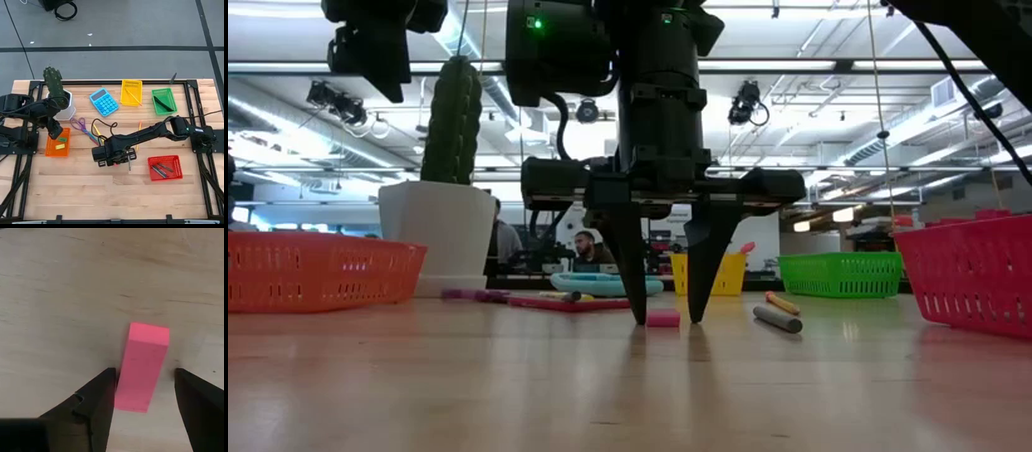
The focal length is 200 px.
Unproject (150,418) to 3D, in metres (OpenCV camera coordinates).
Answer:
(0.023, 0.047, 0.118)

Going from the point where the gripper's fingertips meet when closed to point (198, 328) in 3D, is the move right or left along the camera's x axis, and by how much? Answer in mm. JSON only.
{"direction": "right", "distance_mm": 22}

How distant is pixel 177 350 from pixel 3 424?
8.1 centimetres

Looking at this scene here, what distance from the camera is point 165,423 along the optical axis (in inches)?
4.70

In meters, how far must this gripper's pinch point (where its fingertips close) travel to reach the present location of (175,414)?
0.032

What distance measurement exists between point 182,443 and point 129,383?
0.064 m

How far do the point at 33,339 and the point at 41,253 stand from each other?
0.040 m

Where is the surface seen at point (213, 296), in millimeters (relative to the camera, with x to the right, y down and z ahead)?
(45, -19, 86)

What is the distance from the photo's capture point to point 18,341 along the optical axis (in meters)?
0.103

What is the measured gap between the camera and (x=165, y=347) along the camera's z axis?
9.0 centimetres

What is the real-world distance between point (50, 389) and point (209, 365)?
0.087 metres

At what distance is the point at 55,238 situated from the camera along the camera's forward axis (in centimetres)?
8.2

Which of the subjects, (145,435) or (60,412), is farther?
(145,435)

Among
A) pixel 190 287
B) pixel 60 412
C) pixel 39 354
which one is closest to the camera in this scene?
pixel 60 412

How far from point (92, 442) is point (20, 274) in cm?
7.3

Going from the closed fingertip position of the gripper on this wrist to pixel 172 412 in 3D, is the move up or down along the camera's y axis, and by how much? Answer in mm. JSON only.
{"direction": "down", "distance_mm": 24}

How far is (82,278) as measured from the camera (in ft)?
0.287

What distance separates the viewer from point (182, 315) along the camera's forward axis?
0.298ft

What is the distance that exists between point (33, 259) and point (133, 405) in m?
0.084

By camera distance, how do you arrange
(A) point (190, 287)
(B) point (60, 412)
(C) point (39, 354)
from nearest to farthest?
(B) point (60, 412) → (A) point (190, 287) → (C) point (39, 354)

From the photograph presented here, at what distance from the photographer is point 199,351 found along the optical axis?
9.8 centimetres

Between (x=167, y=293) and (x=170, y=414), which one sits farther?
(x=170, y=414)

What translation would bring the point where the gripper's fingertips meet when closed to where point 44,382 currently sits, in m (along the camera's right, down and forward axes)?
(-0.055, 0.004, 0.005)

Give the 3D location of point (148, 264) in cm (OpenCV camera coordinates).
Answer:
(1.5, -3.1, 8.3)

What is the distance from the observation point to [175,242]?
0.079 m

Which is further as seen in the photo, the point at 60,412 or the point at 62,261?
the point at 62,261

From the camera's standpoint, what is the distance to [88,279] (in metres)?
0.088
